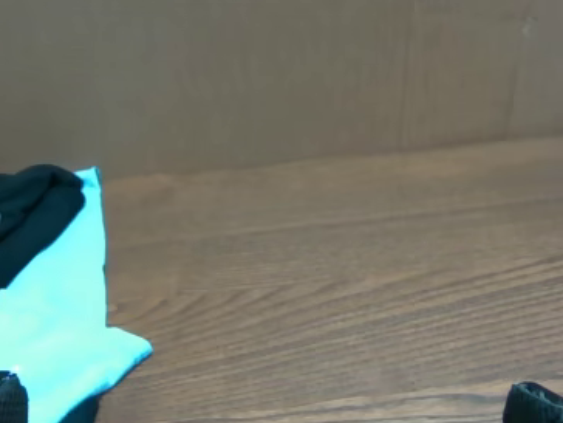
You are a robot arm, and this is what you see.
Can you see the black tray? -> no
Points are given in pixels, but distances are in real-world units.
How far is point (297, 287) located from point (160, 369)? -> 12.8cm
